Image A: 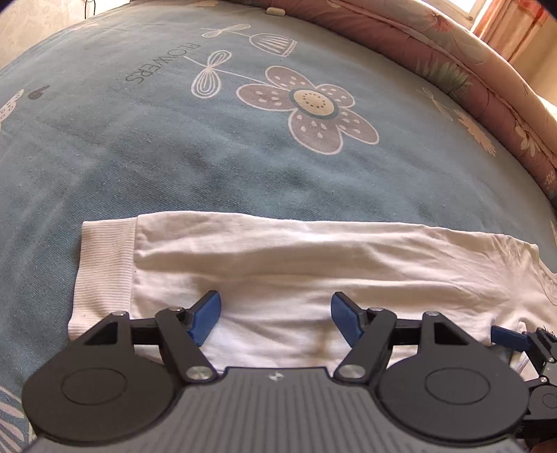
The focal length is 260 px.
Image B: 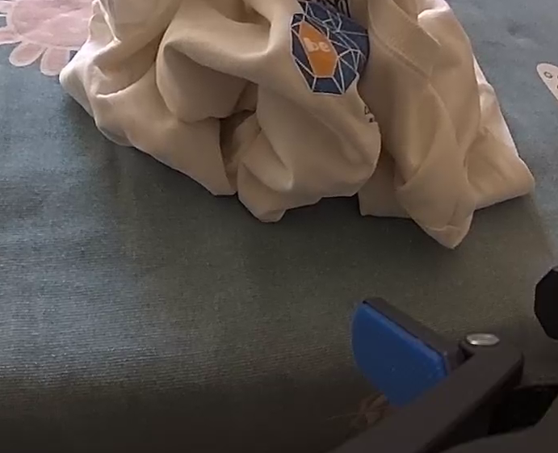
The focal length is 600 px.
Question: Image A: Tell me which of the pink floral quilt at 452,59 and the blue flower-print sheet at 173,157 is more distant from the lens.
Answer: The pink floral quilt.

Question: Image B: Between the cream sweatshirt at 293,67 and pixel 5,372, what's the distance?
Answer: About 18.1cm.

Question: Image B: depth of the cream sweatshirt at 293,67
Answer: About 24.2cm.

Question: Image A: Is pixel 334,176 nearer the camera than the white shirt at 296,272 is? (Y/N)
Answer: N.

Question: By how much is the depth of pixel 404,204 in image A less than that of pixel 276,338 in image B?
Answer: 3.7cm.

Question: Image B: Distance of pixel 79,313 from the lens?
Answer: About 26.4cm.

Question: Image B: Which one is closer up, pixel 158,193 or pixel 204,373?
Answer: Pixel 204,373.

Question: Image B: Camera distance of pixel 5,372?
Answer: About 24.0cm.

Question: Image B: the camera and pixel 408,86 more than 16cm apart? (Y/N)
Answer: Y.

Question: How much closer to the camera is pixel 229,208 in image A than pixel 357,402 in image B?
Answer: 8.5cm.

